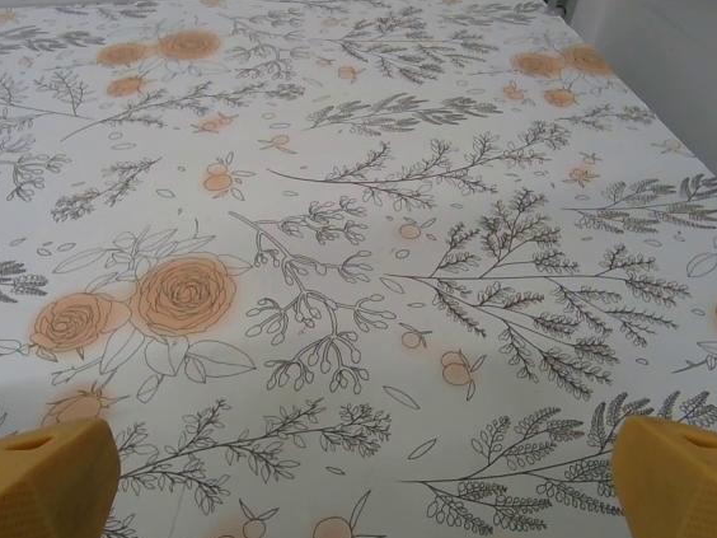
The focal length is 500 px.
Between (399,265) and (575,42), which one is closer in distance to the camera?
(399,265)

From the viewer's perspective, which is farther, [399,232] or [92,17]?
[92,17]

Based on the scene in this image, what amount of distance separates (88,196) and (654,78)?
1.199ft

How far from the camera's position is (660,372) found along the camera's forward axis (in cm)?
17.9

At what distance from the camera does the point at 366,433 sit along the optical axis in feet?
0.533

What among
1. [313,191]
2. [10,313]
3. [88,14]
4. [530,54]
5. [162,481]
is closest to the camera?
[162,481]

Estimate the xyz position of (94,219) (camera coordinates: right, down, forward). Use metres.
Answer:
(-0.116, -0.022, 0.220)

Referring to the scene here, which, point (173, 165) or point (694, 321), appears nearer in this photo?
point (694, 321)

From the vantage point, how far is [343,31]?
1.108 feet

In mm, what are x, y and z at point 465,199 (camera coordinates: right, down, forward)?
(50, -33, 234)

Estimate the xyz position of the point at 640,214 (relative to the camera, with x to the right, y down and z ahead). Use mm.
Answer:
(131, -25, 230)

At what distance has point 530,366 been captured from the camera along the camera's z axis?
0.179 meters

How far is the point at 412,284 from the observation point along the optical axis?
0.660 ft

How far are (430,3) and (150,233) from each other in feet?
0.919

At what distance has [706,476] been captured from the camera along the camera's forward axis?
0.231ft

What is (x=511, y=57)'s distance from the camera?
0.320 metres

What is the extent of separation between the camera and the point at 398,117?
0.274 meters

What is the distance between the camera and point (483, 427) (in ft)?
0.541

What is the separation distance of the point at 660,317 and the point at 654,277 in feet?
0.066

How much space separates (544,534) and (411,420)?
0.050 meters

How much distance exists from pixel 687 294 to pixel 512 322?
0.076m

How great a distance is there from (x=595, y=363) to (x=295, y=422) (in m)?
0.109

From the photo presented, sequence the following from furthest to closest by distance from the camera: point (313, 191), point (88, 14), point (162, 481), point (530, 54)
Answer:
point (88, 14) → point (530, 54) → point (313, 191) → point (162, 481)
